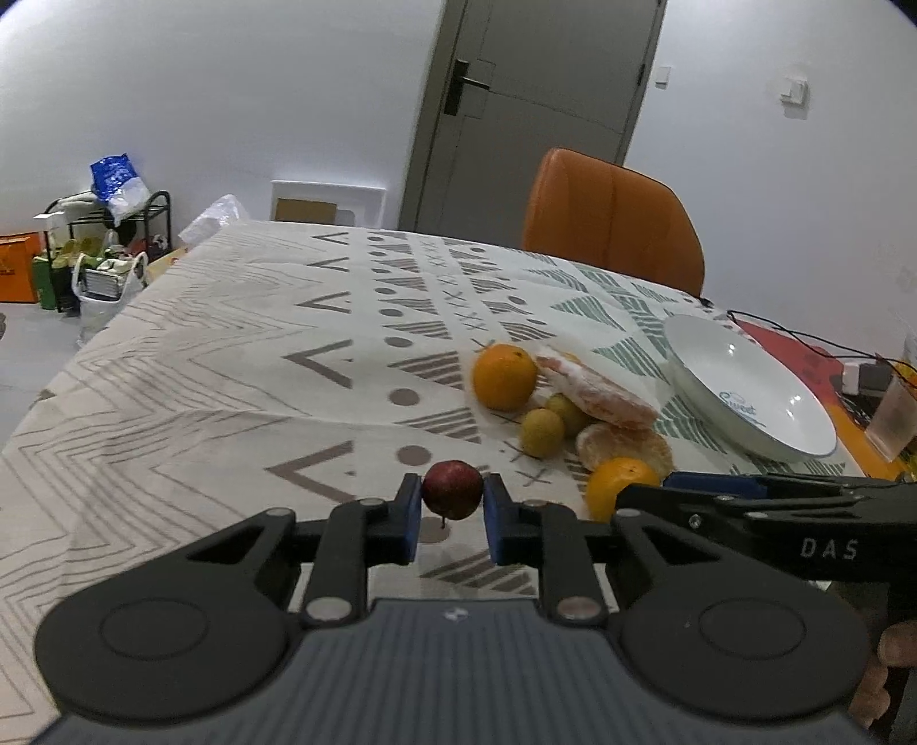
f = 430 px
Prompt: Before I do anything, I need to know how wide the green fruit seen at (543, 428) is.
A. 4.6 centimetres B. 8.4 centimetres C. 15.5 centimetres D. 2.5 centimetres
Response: D

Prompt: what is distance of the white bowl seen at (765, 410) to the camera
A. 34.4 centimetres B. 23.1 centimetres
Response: A

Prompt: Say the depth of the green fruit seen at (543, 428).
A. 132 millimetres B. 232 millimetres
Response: B

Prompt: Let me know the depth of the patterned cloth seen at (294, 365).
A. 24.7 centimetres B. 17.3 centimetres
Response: A

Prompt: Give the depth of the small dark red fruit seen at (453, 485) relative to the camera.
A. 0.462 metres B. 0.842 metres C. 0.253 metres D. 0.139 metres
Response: D

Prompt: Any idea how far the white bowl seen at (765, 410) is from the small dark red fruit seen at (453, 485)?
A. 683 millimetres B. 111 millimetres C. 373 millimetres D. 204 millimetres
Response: C

